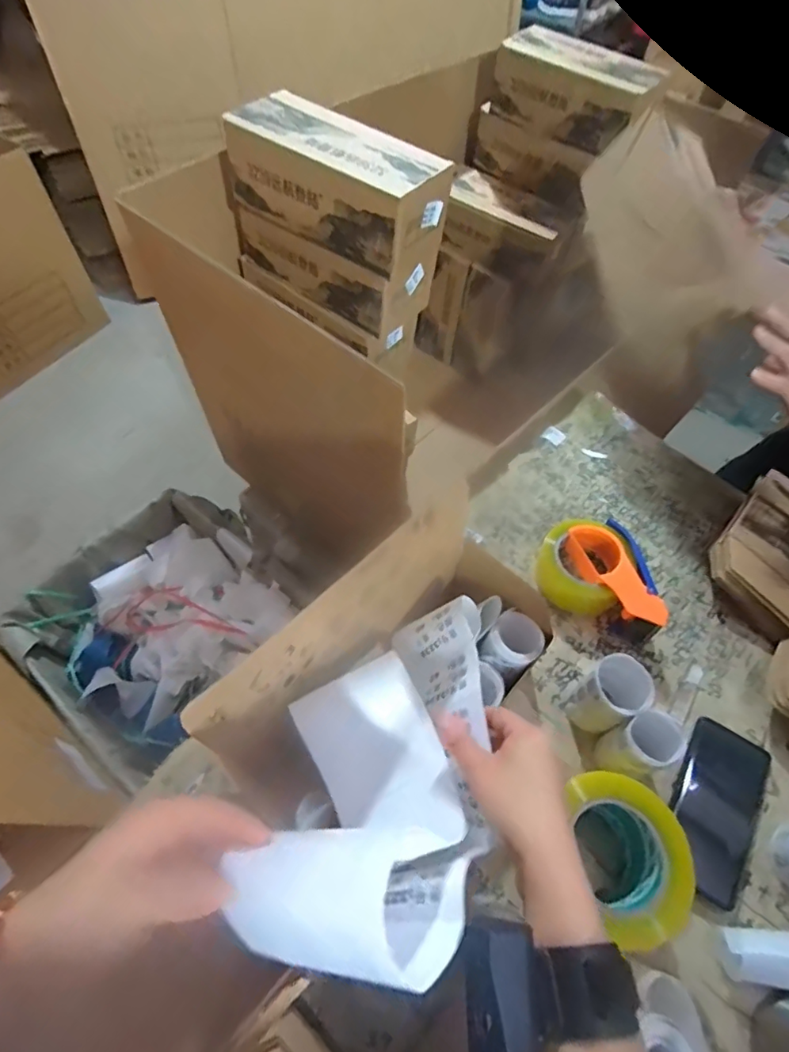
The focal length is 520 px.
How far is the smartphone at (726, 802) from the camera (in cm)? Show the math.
Opposite edges: (737, 734), (698, 894)
Real span across the view ≈ 16.7 cm
Span in the image = √((737 - 698)² + (894 - 734)²) = 165 px
Distance = focal length × real span / span in the image = 520 × 16.7 / 165 = 52.6 cm
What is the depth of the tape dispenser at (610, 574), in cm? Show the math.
Opposite edges: (535, 580), (652, 580)
Real span across the view ≈ 14.4 cm
Span in the image = 652 - 535 = 117 px
Distance = focal length × real span / span in the image = 520 × 14.4 / 117 = 64.0 cm
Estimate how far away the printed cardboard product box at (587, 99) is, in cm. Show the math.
Opposite edges: (498, 49), (640, 109)
Real span across the view ≈ 30.6 cm
Span in the image = √((640 - 498)² + (109 - 49)²) = 154 px
Distance = focal length × real span / span in the image = 520 × 30.6 / 154 = 103.3 cm
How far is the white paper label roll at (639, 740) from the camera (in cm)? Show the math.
Opposite edges: (594, 768), (675, 719)
Real span across the view ≈ 9.3 cm
Span in the image = √((675 - 594)² + (768 - 719)²) = 95 px
Distance = focal length × real span / span in the image = 520 × 9.3 / 95 = 50.9 cm
